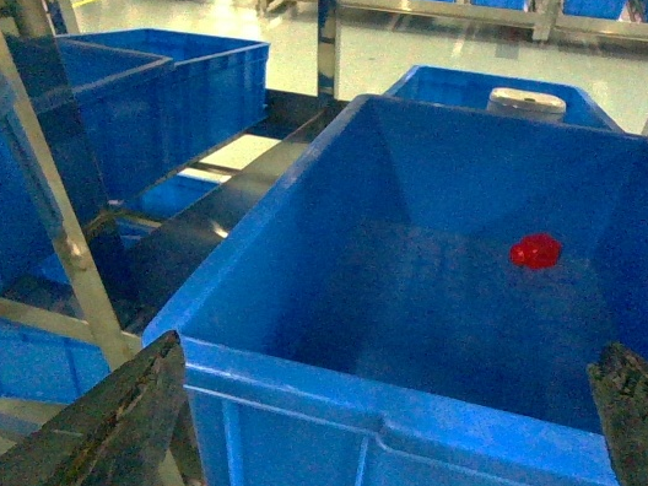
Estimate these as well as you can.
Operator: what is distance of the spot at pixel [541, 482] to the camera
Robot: 18.0 centimetres
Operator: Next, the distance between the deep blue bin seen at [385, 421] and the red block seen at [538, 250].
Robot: 47.7 centimetres
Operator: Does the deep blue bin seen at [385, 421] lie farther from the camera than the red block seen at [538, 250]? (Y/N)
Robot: N
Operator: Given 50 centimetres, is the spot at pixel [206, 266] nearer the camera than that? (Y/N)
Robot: Y
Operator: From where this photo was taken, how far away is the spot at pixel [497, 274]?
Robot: 59.4 centimetres
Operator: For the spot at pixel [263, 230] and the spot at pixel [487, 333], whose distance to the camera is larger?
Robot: The spot at pixel [487, 333]
